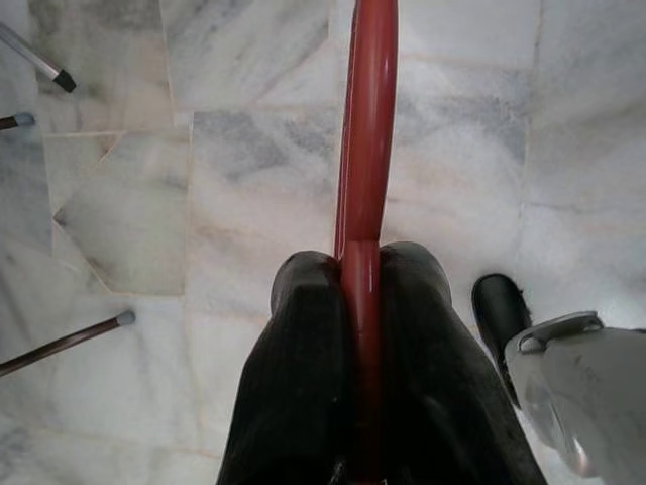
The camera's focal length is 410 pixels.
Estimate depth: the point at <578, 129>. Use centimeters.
55.3 centimeters.
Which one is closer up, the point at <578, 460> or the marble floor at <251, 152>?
The point at <578, 460>.
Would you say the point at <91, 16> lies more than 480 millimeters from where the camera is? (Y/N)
Y.
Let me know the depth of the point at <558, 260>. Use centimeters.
56.3 centimeters.
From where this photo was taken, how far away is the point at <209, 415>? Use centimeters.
72.6 centimeters.
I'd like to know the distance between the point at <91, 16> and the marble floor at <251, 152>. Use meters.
0.455 meters.
